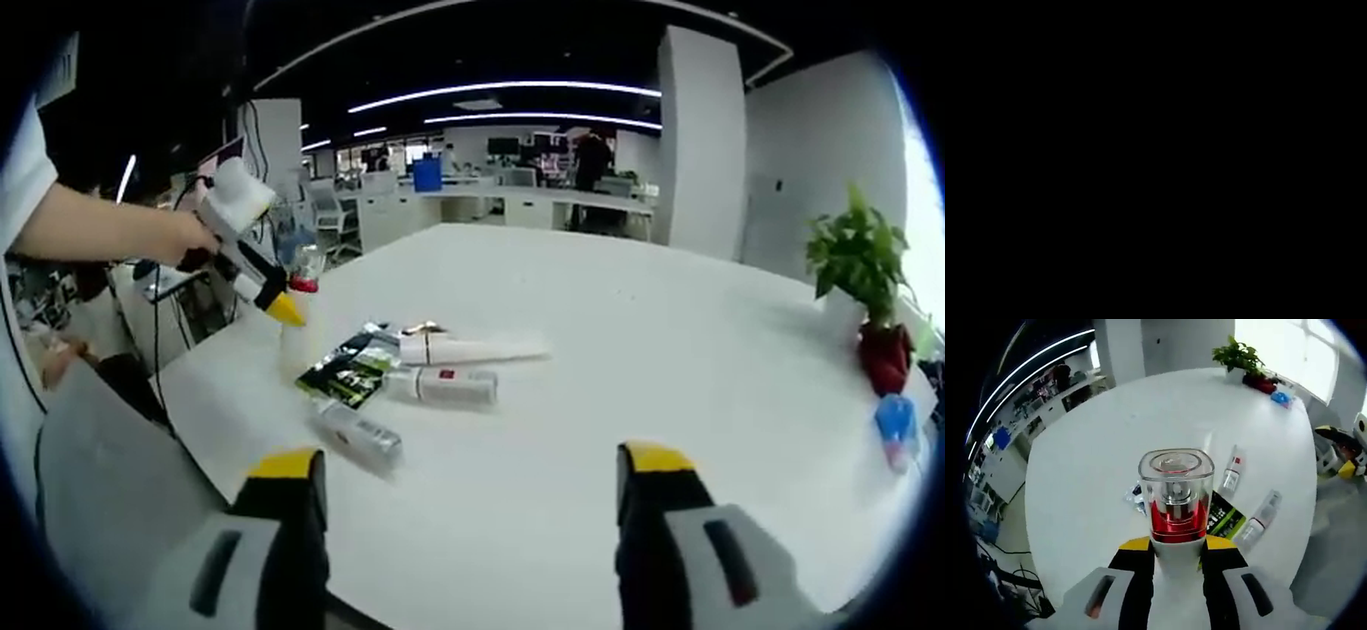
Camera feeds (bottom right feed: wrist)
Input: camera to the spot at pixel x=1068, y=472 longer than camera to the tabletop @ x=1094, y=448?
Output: No.
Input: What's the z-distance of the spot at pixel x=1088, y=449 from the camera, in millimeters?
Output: 335mm.
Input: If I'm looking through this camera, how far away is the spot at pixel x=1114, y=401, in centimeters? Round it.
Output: 56cm.
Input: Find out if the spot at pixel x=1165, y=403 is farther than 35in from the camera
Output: No.
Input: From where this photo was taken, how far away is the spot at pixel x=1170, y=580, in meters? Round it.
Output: 0.16m.
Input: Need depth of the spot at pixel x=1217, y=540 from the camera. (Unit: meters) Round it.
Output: 0.09m.
